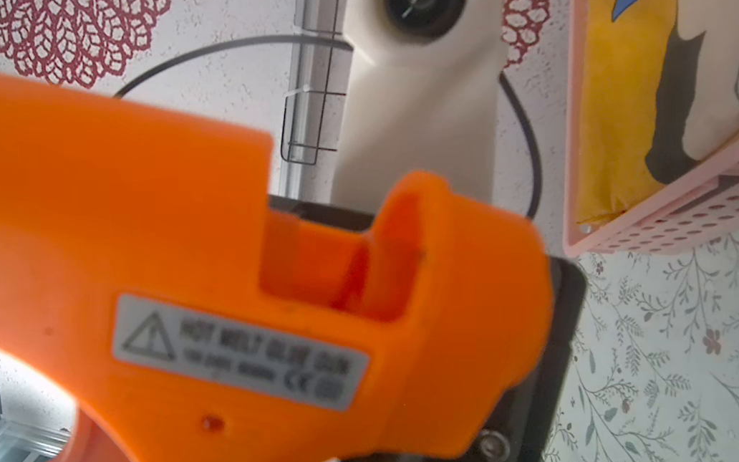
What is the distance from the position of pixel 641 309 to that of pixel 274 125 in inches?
18.16

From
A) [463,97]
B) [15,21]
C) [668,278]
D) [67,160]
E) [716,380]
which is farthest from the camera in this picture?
[15,21]

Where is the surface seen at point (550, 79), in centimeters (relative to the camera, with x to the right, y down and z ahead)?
(20.5, -17.1, 66.7)

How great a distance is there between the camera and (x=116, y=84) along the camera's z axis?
0.667m

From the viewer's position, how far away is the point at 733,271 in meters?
0.428

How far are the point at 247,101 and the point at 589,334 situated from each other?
50.0 cm

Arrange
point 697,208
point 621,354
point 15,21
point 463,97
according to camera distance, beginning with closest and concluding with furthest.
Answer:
point 463,97
point 697,208
point 621,354
point 15,21

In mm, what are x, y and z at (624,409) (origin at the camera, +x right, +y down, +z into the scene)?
(227, 157, 526)

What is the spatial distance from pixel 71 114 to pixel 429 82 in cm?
9.9

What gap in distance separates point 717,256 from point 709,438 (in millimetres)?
125

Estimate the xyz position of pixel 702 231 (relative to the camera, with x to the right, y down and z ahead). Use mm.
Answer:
(233, 2, 431)

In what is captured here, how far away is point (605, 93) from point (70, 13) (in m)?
0.680

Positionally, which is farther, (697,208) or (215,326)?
(697,208)

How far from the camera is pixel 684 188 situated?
0.348 metres

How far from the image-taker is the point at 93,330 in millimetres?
54

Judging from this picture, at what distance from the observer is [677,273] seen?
48.7cm

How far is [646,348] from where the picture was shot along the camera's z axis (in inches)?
20.05

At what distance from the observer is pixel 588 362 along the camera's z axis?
605 mm

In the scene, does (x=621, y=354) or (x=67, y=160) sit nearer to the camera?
(x=67, y=160)

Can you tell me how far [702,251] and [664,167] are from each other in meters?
0.111

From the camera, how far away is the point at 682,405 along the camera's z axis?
45.2 cm

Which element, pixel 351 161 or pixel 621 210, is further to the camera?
pixel 621 210

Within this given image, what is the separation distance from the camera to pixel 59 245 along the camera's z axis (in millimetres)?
50
